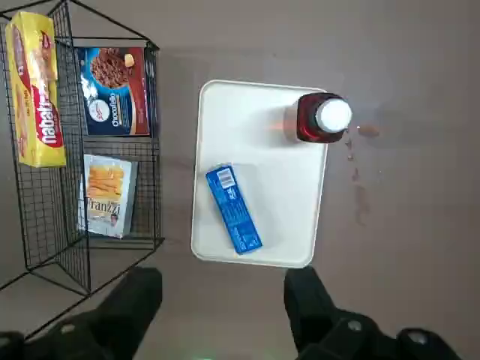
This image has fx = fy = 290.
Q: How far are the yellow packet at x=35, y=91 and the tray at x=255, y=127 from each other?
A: about 36.9 centimeters
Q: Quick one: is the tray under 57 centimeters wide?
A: yes
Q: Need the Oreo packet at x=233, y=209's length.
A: about 17.9 centimeters
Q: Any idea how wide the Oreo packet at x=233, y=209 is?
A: about 5.2 centimeters
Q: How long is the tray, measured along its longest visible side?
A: about 38.1 centimeters
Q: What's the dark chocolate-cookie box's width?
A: about 12.0 centimeters
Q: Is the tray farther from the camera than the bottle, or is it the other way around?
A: the tray
